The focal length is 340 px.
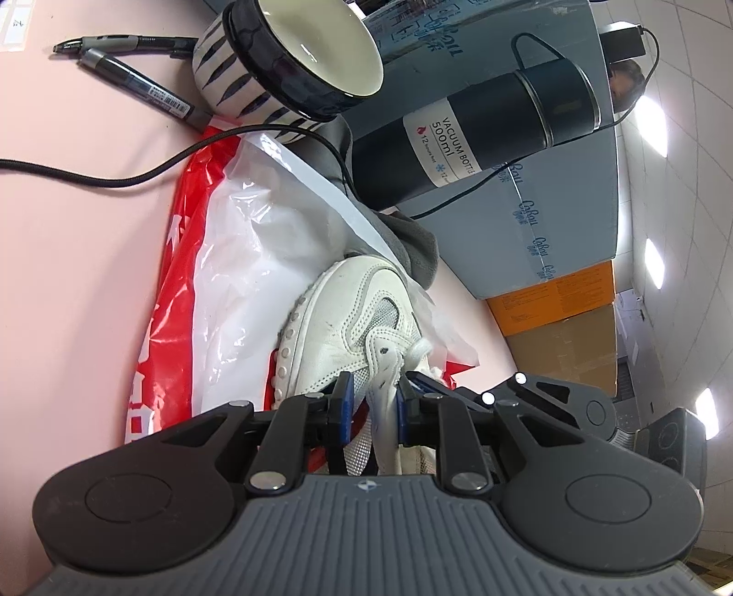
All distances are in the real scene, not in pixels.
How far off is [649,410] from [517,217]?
20.683 feet

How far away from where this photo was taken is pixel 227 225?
159 millimetres

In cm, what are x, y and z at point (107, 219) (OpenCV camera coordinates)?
(-11.1, -3.4, 11.3)

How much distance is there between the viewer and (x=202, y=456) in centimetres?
6.3

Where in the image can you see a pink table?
[69, 257]

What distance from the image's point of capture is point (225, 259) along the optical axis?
6.11 inches

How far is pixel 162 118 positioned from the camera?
5.72 inches

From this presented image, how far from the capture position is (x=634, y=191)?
12.142ft

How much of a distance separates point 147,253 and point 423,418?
13.1cm

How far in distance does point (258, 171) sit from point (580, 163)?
1.130ft

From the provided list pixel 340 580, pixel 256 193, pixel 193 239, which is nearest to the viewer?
pixel 340 580

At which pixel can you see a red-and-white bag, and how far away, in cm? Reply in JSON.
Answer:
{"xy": [257, 257], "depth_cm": 18.2}

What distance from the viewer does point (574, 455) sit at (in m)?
0.06

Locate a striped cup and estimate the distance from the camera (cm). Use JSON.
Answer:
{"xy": [293, 69], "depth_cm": 14.5}

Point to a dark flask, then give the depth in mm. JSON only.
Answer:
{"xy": [481, 138], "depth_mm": 216}

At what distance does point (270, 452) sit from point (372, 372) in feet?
0.33

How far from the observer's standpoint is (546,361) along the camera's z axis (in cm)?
79.4

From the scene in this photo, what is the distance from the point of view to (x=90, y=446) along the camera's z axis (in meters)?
0.09

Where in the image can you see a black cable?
(114, 183)

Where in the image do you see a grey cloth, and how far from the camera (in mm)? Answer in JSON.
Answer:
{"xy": [419, 250], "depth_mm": 274}

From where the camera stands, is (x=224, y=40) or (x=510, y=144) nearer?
(x=224, y=40)

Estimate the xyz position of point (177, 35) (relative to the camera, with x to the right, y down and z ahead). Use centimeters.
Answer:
(-13.2, -18.3, 15.9)

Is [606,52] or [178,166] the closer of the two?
[178,166]
